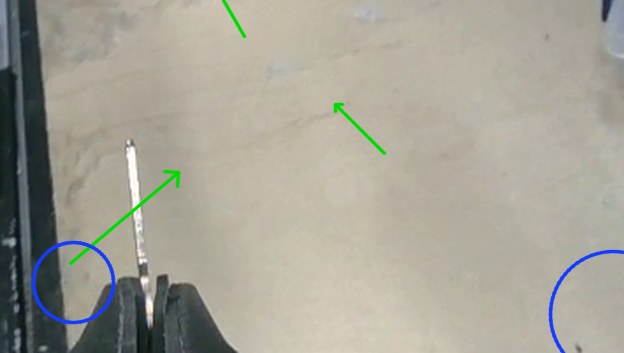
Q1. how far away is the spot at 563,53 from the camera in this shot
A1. About 46.8 centimeters

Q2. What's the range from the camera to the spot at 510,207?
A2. About 43.2 centimeters

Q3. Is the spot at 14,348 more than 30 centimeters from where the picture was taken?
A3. Yes

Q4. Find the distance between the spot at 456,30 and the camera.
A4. About 49.7 centimeters

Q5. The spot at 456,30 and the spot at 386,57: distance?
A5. About 4.5 centimeters

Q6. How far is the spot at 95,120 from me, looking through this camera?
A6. About 55.2 centimeters

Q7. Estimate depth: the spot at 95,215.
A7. About 51.2 centimeters

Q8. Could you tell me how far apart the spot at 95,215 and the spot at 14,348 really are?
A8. About 10.3 centimeters

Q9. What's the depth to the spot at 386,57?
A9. About 50.3 centimeters

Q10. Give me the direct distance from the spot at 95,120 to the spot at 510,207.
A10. About 29.5 centimeters

